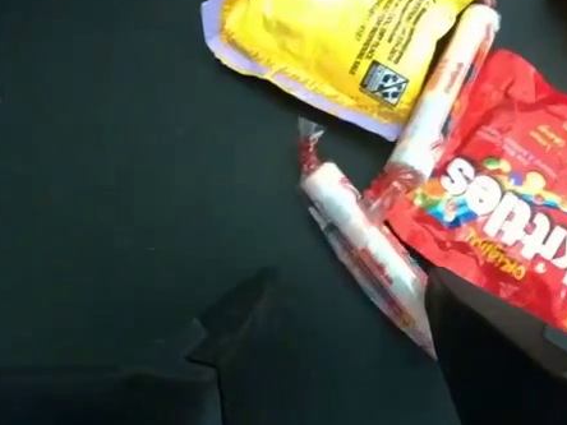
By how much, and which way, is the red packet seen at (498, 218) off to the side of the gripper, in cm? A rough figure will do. Right: 4 centimetres
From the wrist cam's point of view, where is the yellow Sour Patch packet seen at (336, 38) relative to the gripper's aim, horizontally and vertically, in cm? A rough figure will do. Left: 1 centimetre; up: 6 centimetres
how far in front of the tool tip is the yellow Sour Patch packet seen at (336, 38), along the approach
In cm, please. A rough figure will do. 3 centimetres
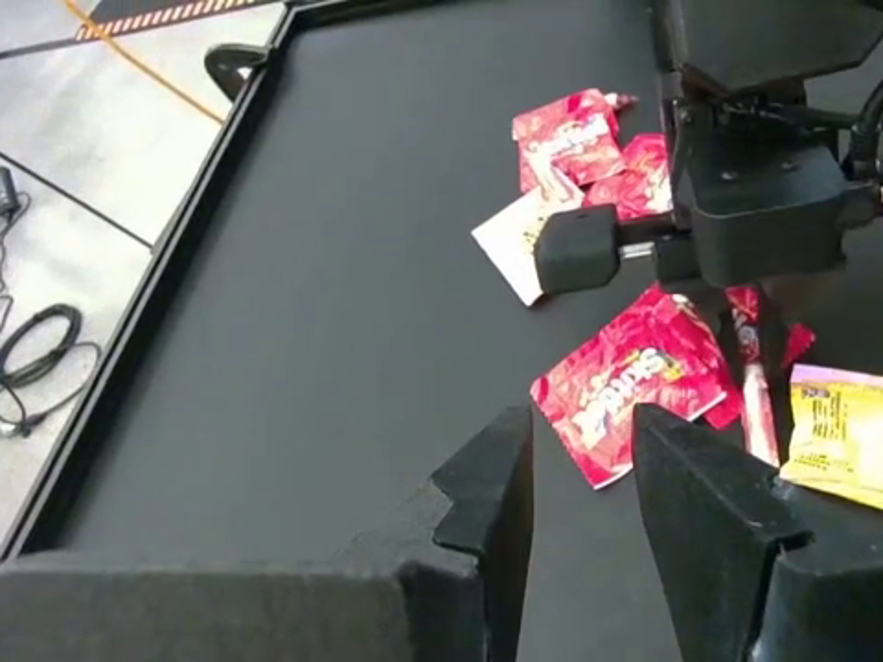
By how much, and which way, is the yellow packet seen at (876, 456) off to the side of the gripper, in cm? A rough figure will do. Right: 14 centimetres
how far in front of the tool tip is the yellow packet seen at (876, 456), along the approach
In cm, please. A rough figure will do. 13 centimetres
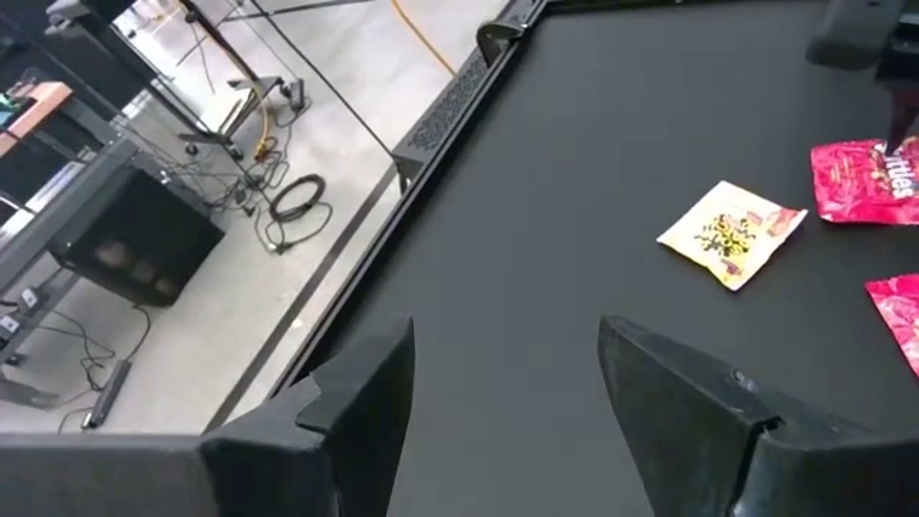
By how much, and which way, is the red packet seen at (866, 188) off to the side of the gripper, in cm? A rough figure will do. Right: 29 centimetres
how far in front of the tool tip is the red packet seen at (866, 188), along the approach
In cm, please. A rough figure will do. 25 centimetres
